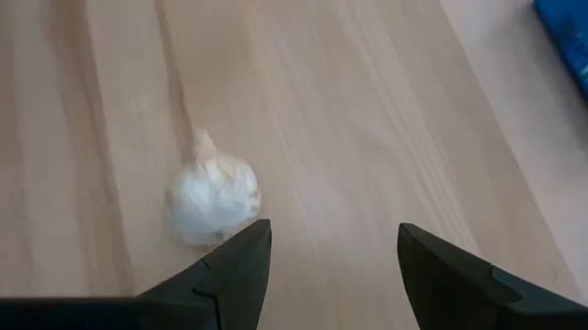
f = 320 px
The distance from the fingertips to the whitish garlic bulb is 6.0 cm.
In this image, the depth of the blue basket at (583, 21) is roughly 19.7 cm.
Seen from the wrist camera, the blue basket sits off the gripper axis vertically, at 7.8 cm up.
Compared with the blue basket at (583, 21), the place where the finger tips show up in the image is lower.
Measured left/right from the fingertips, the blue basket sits 16.0 cm right.
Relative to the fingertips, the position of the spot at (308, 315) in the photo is lower.
